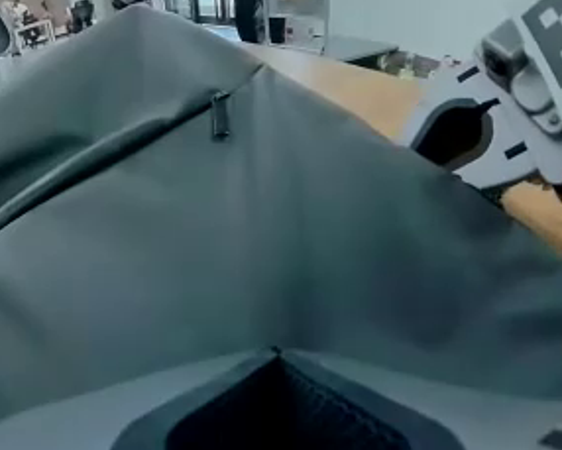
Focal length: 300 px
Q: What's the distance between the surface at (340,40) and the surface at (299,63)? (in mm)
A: It comes to 2126 mm.
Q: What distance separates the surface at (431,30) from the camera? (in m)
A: The camera is 1.942 m from the surface at (431,30).
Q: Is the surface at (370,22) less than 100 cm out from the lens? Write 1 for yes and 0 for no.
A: 0
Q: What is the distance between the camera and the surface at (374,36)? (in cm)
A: Somewhere near 227.5 cm.
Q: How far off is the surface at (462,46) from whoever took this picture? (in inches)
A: I'd say 72.9 in.
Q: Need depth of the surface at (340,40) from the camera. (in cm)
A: 220.4 cm, roughly.
